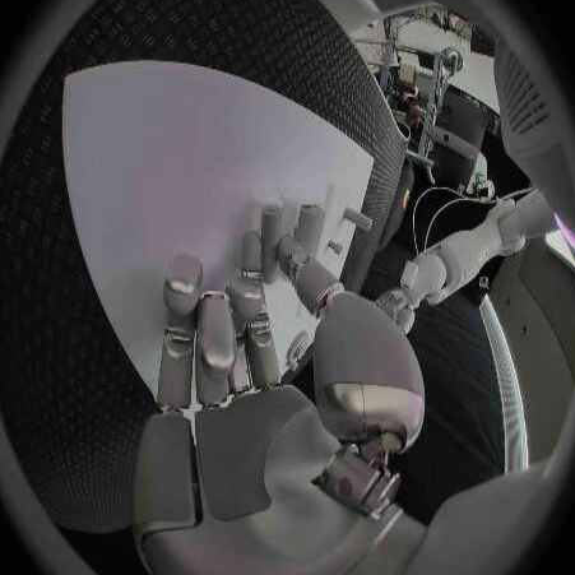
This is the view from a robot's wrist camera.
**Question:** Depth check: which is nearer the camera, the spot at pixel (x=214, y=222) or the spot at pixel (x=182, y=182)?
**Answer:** spot at pixel (x=182, y=182)

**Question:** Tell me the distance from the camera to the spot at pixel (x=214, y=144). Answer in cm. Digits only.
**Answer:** 8.4

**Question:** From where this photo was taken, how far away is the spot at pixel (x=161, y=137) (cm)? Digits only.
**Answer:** 6.0

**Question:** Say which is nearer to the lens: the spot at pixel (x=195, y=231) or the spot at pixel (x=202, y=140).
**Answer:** spot at pixel (x=202, y=140)

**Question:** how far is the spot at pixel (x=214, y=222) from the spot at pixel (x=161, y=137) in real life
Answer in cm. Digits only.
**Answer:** 5.7

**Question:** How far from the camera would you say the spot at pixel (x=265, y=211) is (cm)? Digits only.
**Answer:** 11.8

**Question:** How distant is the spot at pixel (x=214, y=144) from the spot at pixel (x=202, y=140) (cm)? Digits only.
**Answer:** 0.9

